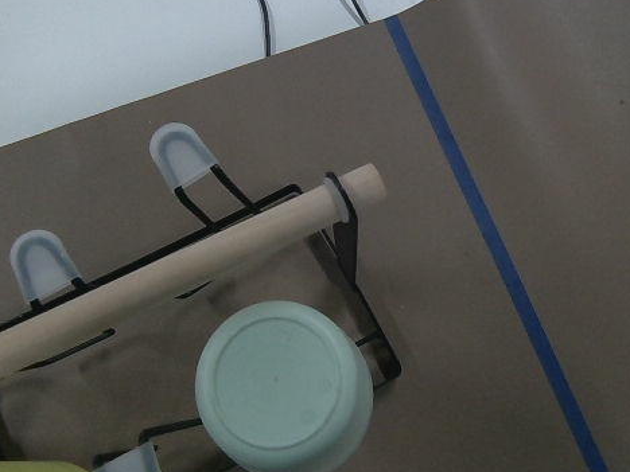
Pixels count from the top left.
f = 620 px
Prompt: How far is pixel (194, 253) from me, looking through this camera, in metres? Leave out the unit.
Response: 0.210

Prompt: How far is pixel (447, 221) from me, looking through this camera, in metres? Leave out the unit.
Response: 0.392

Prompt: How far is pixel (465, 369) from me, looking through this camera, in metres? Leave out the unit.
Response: 0.370

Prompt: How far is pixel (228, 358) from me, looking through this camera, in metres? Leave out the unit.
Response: 0.221

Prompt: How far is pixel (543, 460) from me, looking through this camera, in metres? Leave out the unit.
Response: 0.356

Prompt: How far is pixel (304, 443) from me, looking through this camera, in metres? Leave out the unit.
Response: 0.211

